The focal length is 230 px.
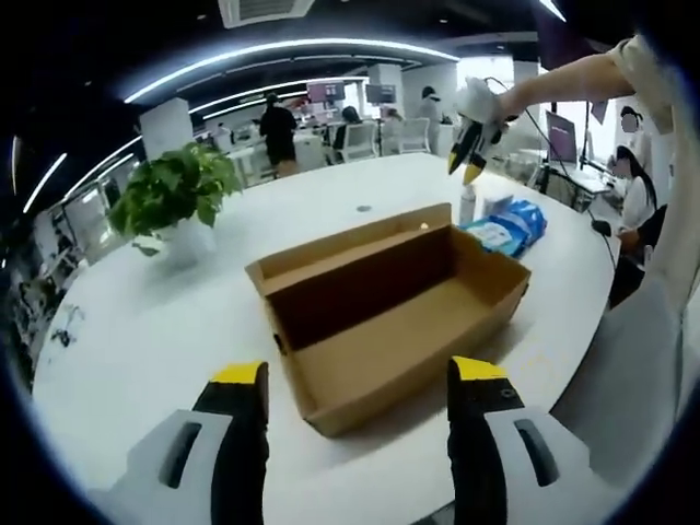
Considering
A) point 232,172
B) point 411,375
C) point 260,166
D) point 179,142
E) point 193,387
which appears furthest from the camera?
point 179,142

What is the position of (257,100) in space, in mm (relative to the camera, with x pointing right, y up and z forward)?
(-2742, 4339, 4701)

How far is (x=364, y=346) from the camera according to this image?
281 mm

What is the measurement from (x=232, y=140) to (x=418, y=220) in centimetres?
579.1

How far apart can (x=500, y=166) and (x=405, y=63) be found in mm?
3882

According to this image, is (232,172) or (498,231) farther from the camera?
(232,172)

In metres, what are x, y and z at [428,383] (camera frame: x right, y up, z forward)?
(0.076, -0.135, 0.221)

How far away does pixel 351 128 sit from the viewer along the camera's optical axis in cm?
234.8

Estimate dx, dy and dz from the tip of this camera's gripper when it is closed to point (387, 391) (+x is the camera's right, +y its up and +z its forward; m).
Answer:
(0.027, -0.059, 0.047)

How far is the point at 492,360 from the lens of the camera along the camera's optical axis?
0.780ft

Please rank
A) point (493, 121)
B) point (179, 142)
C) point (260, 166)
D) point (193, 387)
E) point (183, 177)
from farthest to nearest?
point (179, 142) > point (260, 166) > point (183, 177) > point (493, 121) > point (193, 387)

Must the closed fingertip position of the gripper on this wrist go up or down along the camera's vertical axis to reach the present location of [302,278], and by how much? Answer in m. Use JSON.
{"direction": "up", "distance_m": 0.029}

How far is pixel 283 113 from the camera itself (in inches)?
86.76

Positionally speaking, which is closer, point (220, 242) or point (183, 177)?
point (183, 177)

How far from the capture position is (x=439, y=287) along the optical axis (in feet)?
1.159

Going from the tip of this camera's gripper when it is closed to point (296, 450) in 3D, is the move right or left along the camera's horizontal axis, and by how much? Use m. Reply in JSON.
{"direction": "left", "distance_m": 0.063}

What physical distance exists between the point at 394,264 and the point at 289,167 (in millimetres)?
2720

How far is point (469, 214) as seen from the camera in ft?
1.466

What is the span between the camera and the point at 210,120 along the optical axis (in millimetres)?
4371

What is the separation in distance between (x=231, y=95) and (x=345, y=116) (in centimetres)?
463.7

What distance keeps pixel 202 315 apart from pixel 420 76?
6.837 meters

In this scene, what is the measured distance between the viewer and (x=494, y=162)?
3.857 meters

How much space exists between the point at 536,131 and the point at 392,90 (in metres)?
2.938

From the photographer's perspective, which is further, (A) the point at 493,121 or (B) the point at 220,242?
(B) the point at 220,242

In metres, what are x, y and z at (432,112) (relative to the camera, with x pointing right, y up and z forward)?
(1.143, 2.300, 2.920)

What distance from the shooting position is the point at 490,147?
0.321 meters

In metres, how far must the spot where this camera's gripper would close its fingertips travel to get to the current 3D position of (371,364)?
0.154
